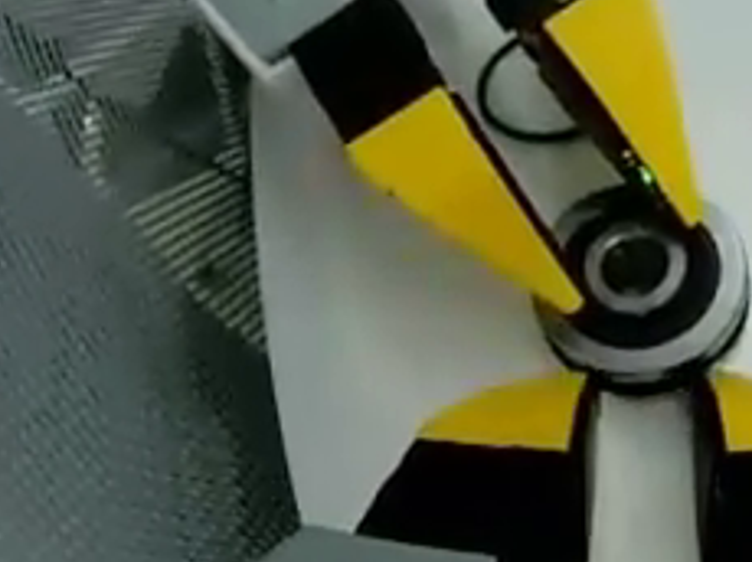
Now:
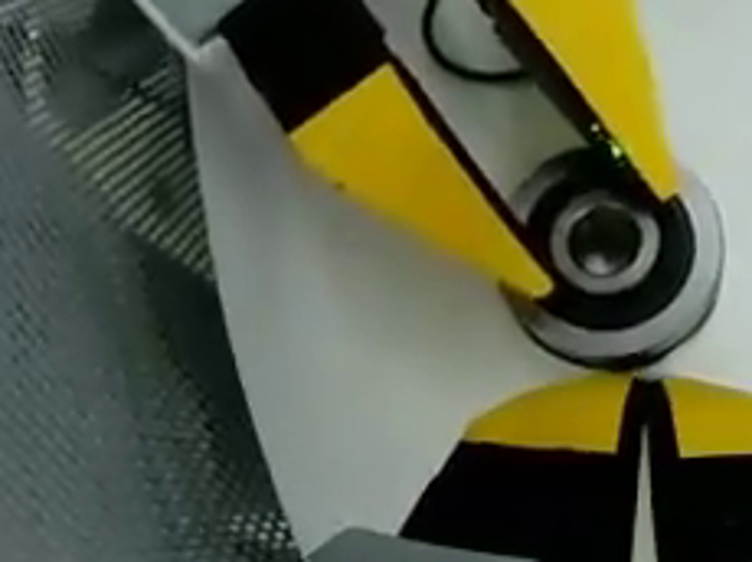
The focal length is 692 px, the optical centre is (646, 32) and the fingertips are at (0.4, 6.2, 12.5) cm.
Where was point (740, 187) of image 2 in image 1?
out of view
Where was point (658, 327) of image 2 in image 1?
[683, 346]
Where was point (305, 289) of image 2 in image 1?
[348, 321]
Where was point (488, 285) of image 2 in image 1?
[522, 300]
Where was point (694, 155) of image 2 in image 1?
[723, 196]
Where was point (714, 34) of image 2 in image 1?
[749, 97]
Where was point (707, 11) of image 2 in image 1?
[743, 75]
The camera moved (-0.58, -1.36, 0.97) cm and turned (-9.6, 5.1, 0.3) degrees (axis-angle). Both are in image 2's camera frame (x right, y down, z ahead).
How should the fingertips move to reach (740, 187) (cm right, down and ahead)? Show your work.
In image 1: out of view, so can't triangulate
Depth ~ 14.2 cm
Right of the camera = (x - centre x) * depth / focal length = (740 - 646) * 14.2 / 692 = 1.9 cm
Down from the camera = (y - centre y) * depth / focal length = (187 - 32) * 14.2 / 692 = 3.2 cm
From the fingertips = (right, down, depth) - fingertips = (1.9, 3.2, 14.2) - (0.4, 6.2, 12.5) = (1.5, -3.0, 1.7) cm
If I closed now, would that point be between the fingertips? no
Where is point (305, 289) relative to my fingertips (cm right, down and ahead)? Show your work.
In image 1: (348, 321)
Lens distortion: large, but it mostly cancels out here
Corrected for the turn = (348, 321) rotated by (9.6, -5.1, -0.3) degrees = (292, 203)
Parallax in y = 203 - 289 = -86 px
Pixels from centre = 203 - 32 = 171 px
Depth = (focal length * move down - pixels from centre * move ahead) / parallax = (692 * (-1.36) - 171 * 0.97) / (-86) = (-941.12 - 165.87) / (-86) = -1106.99 / (-86) = 12.9 cm
Right of the camera ~ -7.3 cm
Down from the camera ~ 5.5 cm
From the fingertips = (right, down, depth) - fingertips = (-7.3, 5.5, 12.9) - (0.4, 6.2, 12.5) = (-7.7, -0.7, 0.4) cm
If I closed now, would that point be between the fingertips? no
